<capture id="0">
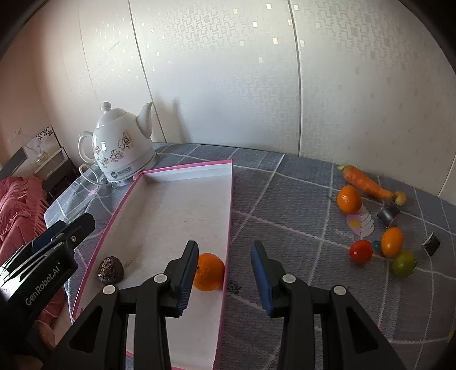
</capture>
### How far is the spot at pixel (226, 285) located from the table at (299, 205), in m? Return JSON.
{"estimate_m": 0.155}

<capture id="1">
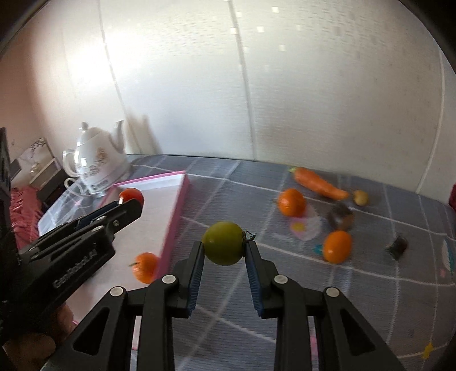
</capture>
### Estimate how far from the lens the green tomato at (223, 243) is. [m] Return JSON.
{"estimate_m": 0.111}

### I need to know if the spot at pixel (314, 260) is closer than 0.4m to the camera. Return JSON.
{"estimate": true}

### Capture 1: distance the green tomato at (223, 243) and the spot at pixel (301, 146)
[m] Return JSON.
{"estimate_m": 0.275}

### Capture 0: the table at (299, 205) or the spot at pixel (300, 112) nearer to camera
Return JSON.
{"estimate": "table at (299, 205)"}

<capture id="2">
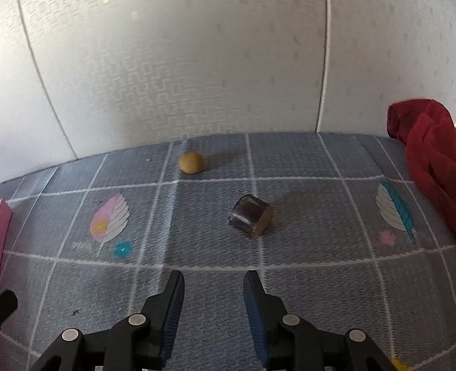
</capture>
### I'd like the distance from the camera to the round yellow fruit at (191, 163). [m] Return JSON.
{"estimate_m": 0.251}

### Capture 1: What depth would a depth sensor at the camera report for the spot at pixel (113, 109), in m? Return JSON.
{"estimate_m": 0.448}

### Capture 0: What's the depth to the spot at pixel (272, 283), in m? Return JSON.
{"estimate_m": 0.073}

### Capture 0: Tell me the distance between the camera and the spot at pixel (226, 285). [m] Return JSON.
{"estimate_m": 0.158}

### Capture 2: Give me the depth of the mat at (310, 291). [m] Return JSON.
{"estimate_m": 0.153}

